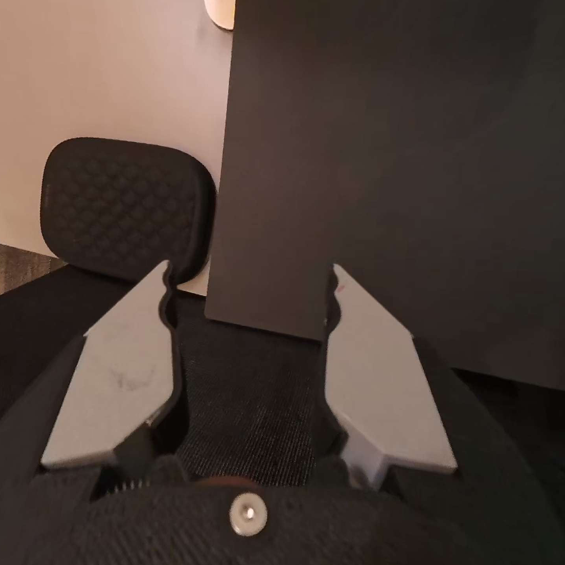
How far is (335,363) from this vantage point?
0.273ft

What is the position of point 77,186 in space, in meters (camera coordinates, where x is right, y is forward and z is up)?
(-0.200, 0.290, 0.092)

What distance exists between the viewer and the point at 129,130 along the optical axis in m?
0.29

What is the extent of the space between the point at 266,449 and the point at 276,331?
10.5 centimetres

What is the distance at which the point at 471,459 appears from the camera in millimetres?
64

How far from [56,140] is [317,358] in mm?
340

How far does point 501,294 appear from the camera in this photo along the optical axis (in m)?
0.24

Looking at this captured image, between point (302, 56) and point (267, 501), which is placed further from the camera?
point (302, 56)

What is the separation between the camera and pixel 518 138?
232mm

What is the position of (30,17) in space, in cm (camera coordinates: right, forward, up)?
(-25.5, 30.3, 26.6)

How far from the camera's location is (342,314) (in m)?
0.10

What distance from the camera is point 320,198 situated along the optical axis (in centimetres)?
25.6

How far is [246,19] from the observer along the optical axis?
25.3 centimetres

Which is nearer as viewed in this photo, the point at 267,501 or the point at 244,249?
the point at 267,501

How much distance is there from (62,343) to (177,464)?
0.709ft

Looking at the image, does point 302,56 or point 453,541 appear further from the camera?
point 302,56

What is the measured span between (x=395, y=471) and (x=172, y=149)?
11.45 inches

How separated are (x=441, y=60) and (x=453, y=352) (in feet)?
0.67

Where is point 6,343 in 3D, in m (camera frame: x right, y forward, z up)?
(-0.201, 0.207, -0.045)

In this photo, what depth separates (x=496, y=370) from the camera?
0.24 m

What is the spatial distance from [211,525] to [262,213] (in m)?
0.24
